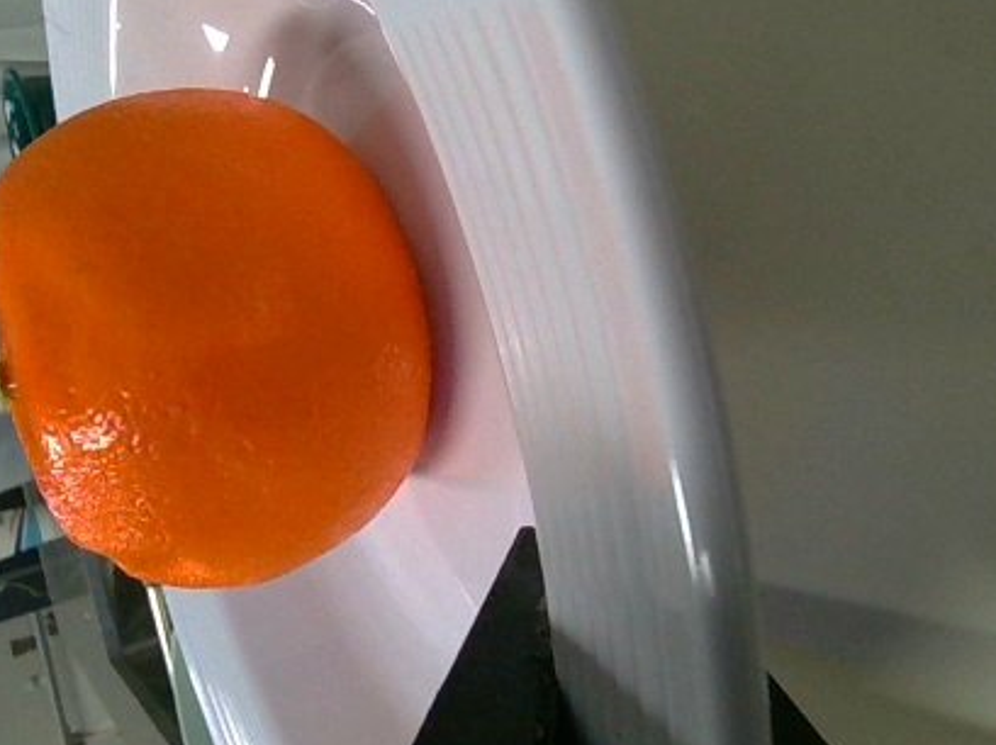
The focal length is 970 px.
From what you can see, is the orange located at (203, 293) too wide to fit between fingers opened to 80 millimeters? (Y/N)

N

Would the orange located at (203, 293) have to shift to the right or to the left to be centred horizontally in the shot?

Right

